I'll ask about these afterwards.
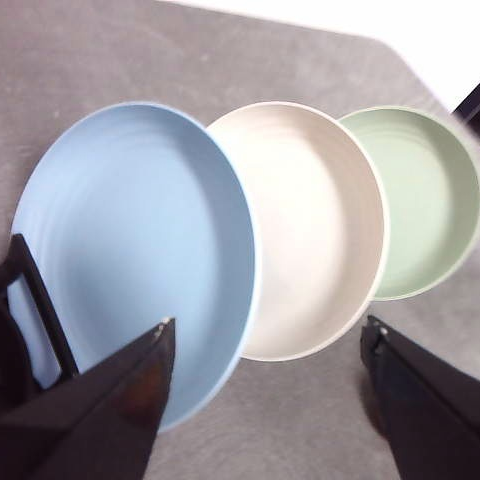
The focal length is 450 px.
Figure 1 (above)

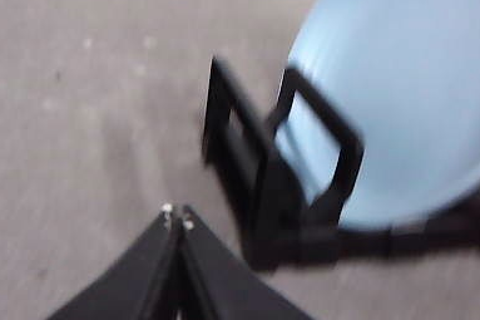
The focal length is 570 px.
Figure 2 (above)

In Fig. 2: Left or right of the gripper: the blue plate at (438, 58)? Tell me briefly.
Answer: The blue plate at (438, 58)? right.
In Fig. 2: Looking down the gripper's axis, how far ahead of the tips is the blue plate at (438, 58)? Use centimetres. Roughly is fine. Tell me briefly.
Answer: 22 centimetres ahead.
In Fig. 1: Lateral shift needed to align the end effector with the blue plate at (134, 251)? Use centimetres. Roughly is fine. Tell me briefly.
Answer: Something like 9 centimetres left.
